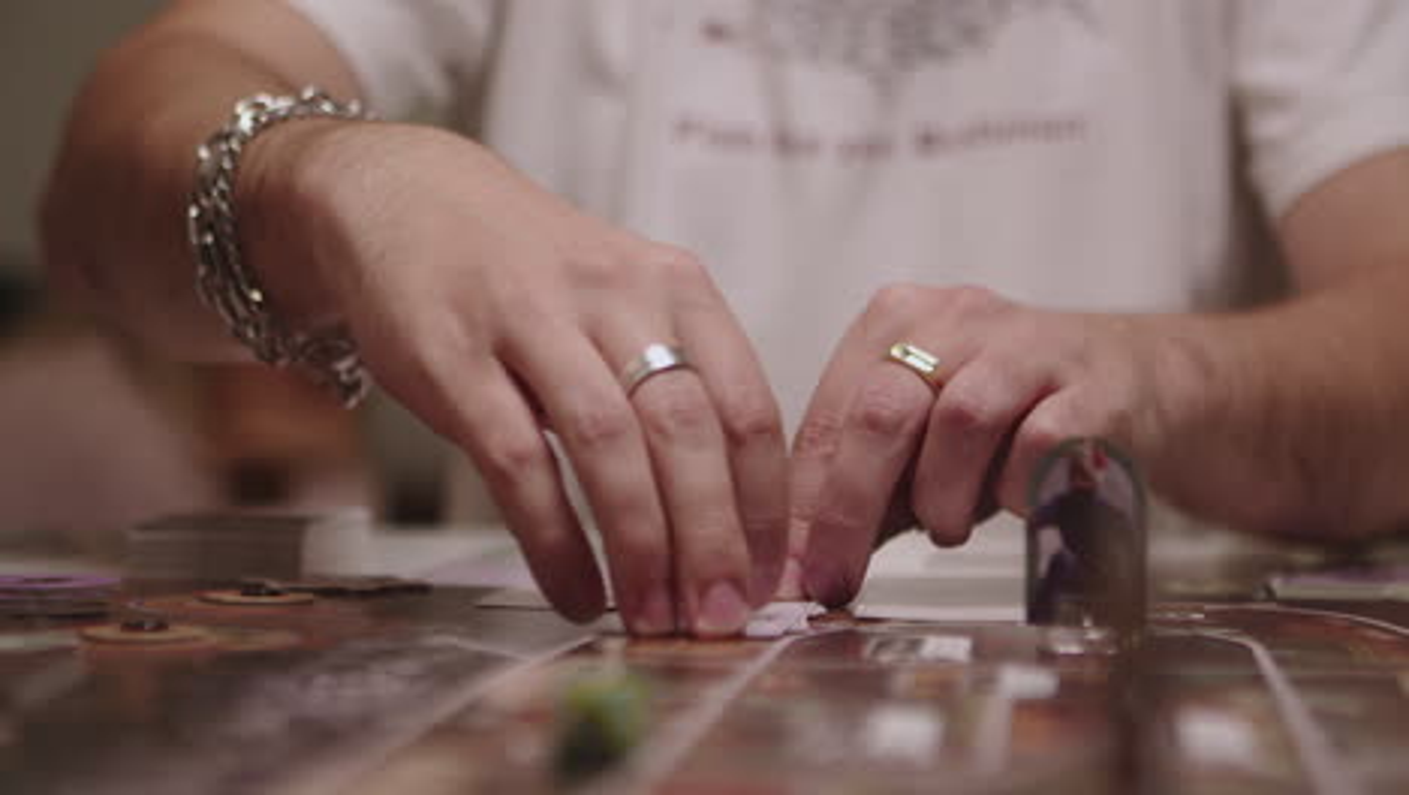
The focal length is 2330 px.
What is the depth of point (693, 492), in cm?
40.9
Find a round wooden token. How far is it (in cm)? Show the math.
Position in the image: (146, 633)
Endpoints: (79, 633), (212, 636)
Span in the image = sqrt((212 - 79)**2 + (636 - 633)**2) = 133 px
True span ~ 2.4 cm
Depth = focal length * true span / span in the image = 2330 * 2.4 / 133 = 42.0 cm
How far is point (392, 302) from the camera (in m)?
0.435
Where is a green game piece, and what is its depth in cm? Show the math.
Position in the image: (600, 724)
Endpoints: (561, 778), (633, 676)
Span in the image = sqrt((633 - 561)**2 + (778 - 676)**2) = 125 px
True span ~ 1.8 cm
Depth = focal length * true span / span in the image = 2330 * 1.8 / 125 = 33.6 cm
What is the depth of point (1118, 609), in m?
0.417
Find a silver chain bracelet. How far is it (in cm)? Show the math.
Position in the image: (230, 260)
Endpoints: (236, 103), (344, 405)
Span in the image = sqrt((344 - 236)**2 + (405 - 103)**2) = 321 px
True span ~ 7.3 cm
Depth = focal length * true span / span in the image = 2330 * 7.3 / 321 = 53.0 cm
